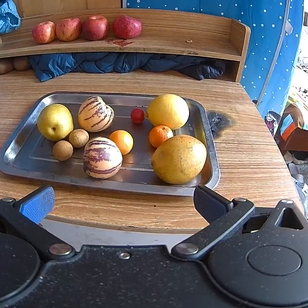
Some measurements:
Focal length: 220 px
For a two-finger grasp, how wide is the yellow pear @ (54, 121) in inches? Digits only.

2.0

How far back from the lens is the metal tray @ (17, 149) in inches? Digits only.

11.9

Which has the larger depth value, the cherry tomato @ (137, 115) or the yellow pear @ (54, 121)?

cherry tomato

